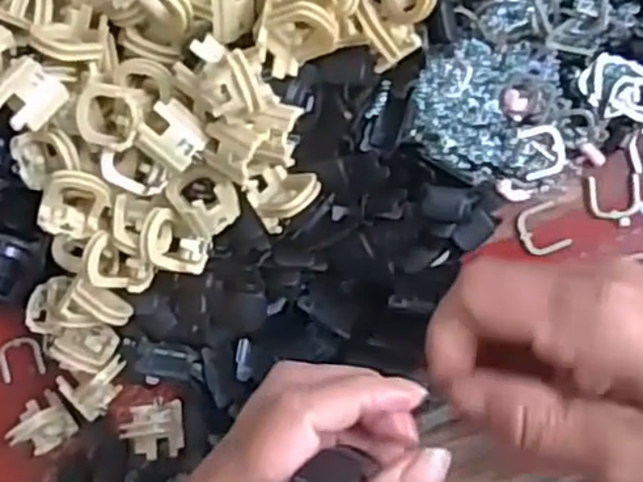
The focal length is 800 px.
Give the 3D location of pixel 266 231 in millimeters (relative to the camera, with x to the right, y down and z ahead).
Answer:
(-20, -4, 297)

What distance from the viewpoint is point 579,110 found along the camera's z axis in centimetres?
30.1

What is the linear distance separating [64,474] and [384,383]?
17.0 cm

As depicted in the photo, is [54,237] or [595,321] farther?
[54,237]

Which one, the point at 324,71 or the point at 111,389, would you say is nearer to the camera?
the point at 324,71

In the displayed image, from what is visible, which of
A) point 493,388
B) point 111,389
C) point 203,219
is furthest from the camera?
point 111,389

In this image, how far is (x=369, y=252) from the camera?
30.4 centimetres

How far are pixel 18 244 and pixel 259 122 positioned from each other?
0.098 meters

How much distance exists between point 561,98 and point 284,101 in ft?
0.355

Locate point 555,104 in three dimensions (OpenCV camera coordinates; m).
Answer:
(0.089, -0.052, 0.301)

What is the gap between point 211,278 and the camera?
30.5 cm

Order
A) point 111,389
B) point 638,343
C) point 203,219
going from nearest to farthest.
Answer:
point 638,343 → point 203,219 → point 111,389

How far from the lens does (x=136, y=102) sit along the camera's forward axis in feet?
0.887

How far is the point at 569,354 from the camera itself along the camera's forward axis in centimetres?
21.5

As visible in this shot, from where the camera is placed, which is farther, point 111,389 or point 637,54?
point 111,389

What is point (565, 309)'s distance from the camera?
0.710 feet

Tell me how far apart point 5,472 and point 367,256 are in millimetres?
179

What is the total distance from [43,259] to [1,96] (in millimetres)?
62

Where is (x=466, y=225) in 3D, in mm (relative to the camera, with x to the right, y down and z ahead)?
(56, -6, 304)

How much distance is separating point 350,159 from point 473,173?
0.050 metres

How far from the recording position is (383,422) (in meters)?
0.241

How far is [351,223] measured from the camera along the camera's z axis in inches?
11.95

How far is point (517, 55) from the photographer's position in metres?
0.299
